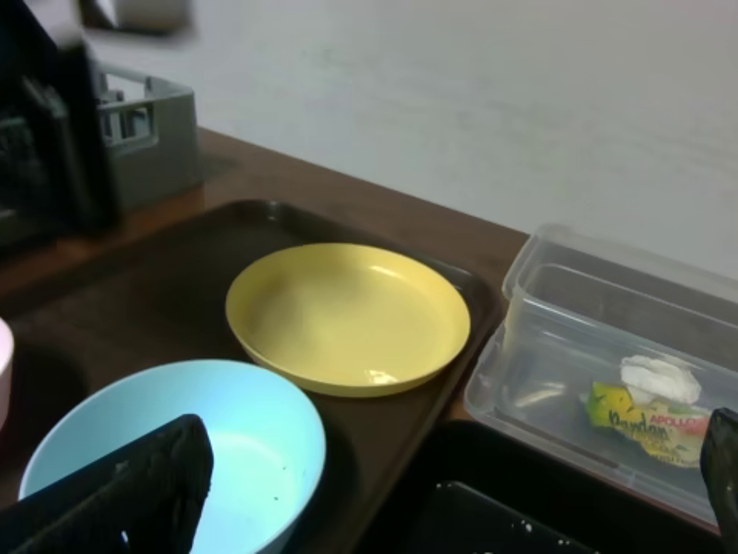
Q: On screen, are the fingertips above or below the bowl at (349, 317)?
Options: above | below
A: below
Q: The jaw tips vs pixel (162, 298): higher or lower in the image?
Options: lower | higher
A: lower
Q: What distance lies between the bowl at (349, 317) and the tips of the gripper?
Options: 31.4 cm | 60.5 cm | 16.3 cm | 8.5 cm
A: 31.4 cm
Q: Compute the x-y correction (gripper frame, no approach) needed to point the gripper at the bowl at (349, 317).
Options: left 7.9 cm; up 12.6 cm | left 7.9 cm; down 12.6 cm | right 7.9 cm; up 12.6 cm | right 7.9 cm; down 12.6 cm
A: left 7.9 cm; down 12.6 cm
